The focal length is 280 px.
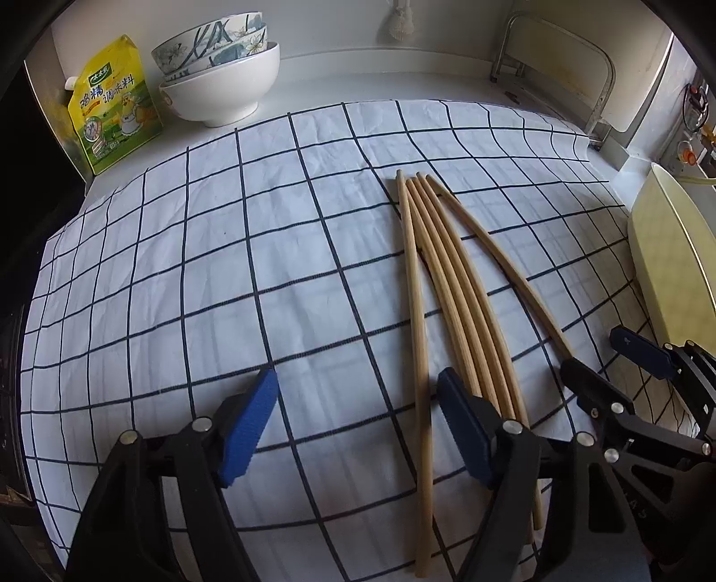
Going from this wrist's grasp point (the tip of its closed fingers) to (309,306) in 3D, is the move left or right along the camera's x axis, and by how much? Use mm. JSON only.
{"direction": "left", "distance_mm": 24}

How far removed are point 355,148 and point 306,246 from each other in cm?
10.0

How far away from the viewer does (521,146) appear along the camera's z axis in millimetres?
214

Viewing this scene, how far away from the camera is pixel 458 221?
0.165 metres

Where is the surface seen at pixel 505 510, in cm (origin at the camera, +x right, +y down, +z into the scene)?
(3.3, 4.7, 4.1)

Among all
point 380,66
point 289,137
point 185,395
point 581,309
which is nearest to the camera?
point 185,395

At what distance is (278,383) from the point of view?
11.9 centimetres

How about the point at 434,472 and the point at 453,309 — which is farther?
the point at 453,309

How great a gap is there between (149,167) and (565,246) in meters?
0.358

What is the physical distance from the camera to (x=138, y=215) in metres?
0.165

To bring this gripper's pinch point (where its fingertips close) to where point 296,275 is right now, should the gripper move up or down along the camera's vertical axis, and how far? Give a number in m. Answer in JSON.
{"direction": "up", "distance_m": 0.048}

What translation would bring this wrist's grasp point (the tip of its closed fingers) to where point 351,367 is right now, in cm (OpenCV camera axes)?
(-0.3, -0.4, -0.6)

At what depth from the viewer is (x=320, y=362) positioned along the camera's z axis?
4.93 inches

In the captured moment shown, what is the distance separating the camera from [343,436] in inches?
4.35

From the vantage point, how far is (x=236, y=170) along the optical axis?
180mm

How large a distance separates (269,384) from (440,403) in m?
0.074

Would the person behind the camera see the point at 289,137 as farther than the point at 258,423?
Yes

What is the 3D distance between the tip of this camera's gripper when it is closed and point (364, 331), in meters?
0.020

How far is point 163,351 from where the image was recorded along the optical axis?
0.124 m

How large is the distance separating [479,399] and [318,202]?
145 mm

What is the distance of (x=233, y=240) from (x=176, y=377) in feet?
0.289

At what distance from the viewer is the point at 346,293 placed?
141mm

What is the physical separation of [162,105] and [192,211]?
0.234m

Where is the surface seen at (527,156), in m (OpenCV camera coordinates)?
(0.172, -0.145, 0.210)

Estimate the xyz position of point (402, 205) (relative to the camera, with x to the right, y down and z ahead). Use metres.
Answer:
(0.029, -0.060, 0.164)

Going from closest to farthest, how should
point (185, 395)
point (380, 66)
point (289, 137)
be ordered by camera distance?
point (185, 395)
point (289, 137)
point (380, 66)

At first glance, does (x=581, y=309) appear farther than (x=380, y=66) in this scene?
No
